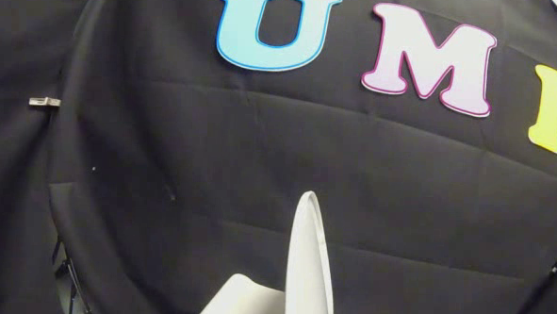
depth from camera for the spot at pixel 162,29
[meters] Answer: about 0.817 m
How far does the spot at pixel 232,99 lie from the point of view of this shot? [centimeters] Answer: about 81.7 cm
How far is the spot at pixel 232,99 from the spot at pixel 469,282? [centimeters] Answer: about 98.7 cm
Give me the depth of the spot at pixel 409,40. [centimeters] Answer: about 72.4 cm
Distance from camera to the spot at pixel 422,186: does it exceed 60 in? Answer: no
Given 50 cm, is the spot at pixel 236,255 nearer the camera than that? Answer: no
